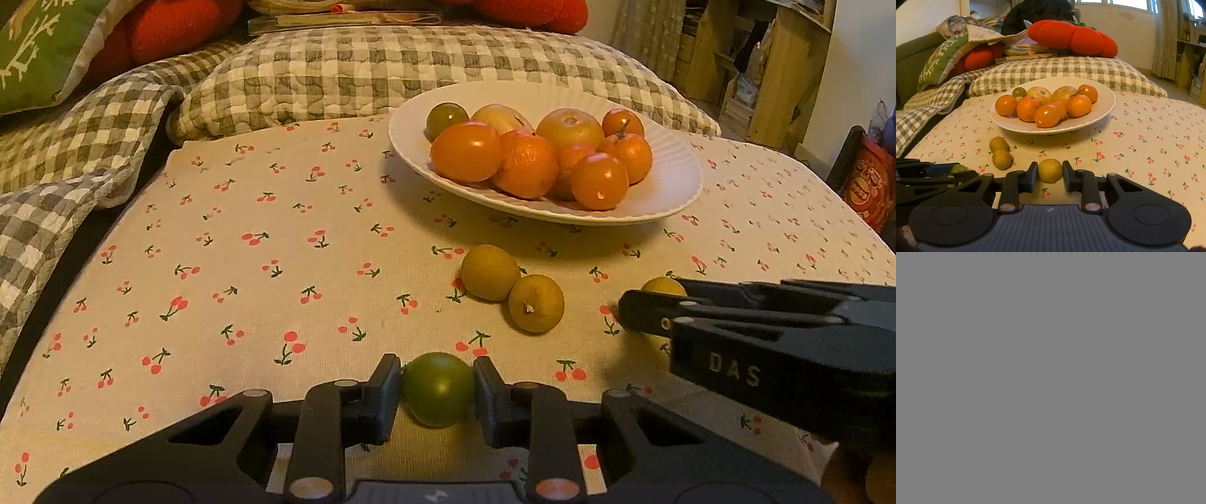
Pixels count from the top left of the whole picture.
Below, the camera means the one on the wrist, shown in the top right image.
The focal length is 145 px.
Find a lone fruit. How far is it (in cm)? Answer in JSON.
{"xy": [1050, 170], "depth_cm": 14.4}
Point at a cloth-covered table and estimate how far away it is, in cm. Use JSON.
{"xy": [1148, 155], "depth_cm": 16.7}
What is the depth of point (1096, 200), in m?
0.061
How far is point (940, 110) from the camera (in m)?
0.305
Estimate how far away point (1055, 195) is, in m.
0.138
